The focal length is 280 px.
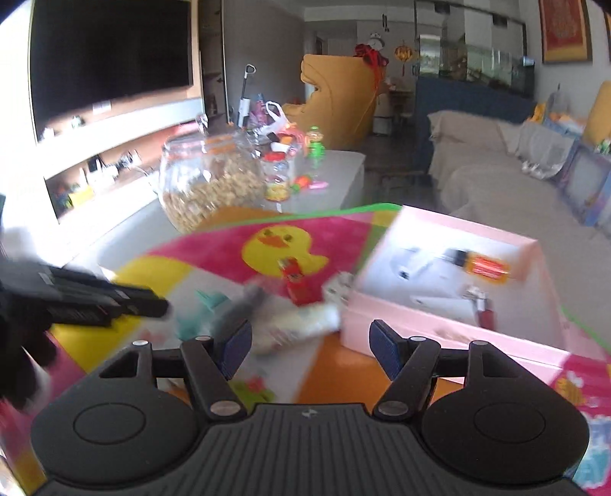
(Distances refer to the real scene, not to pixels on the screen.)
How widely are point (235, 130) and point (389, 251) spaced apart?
51.4 cm

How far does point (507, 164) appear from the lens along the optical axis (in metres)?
1.120

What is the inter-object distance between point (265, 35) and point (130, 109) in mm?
2450

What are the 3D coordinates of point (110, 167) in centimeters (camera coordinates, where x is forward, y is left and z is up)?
(180.7, 161.4, 73.2)

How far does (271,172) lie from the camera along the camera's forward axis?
82.8 cm

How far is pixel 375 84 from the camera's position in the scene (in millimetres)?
1690

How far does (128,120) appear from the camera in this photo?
1673 mm

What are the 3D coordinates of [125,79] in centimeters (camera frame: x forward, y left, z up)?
(150.6, 140.6, 136.4)

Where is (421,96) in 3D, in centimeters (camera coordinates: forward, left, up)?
(173.7, -82.7, 119.1)

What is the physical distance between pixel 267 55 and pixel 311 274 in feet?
13.268

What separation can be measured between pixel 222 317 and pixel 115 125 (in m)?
2.175

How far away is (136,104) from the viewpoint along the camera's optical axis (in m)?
1.734

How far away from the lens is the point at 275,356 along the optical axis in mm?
250

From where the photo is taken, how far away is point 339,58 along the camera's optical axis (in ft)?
4.972

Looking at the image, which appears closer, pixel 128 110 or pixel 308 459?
pixel 308 459

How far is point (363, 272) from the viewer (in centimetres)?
24.3

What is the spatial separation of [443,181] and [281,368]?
135.5 cm

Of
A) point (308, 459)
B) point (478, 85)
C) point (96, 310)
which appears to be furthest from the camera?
point (478, 85)

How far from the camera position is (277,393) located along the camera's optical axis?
8.55 inches

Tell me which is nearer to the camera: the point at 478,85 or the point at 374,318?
the point at 374,318

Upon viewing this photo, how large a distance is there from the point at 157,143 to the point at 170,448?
2.764 m

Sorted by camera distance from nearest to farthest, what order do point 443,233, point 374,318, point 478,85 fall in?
point 374,318, point 443,233, point 478,85

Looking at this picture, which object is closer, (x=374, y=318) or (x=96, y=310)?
(x=96, y=310)
